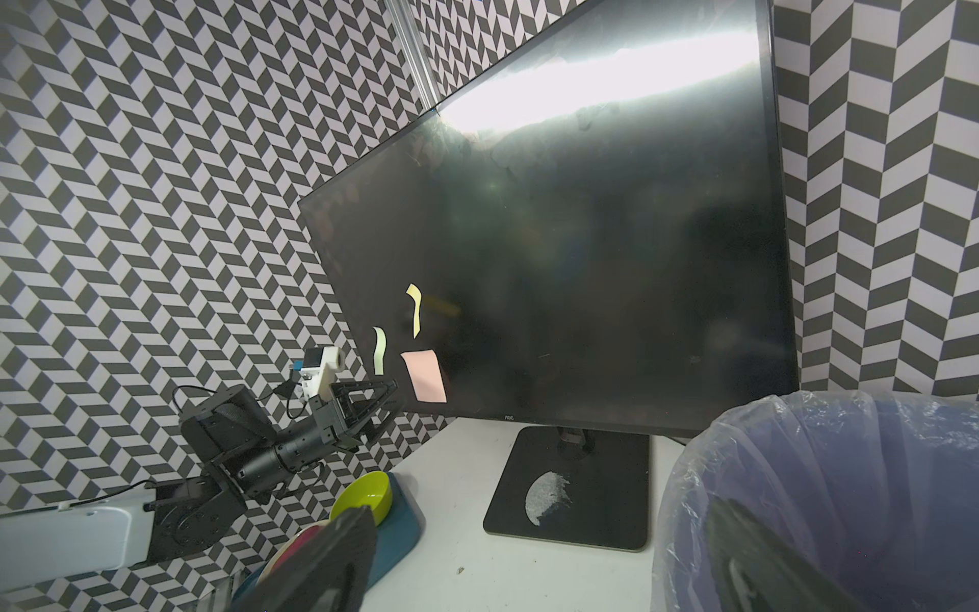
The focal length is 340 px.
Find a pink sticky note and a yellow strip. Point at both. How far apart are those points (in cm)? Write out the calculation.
Pink sticky note: pixel (419, 360), depth ≈ 49.4 cm
Yellow strip: pixel (413, 291), depth ≈ 45.1 cm
Offset in the image plane ≈ 8.9 cm
Depth offset = 49.4 - 45.1 = 4.3 cm
Straight-line distance = √(offset in the image plane² + depth offset²) = √(8.9² + 4.3²) = 9.9 cm
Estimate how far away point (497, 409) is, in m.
0.44
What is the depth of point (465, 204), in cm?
36.0
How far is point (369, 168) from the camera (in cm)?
41.9
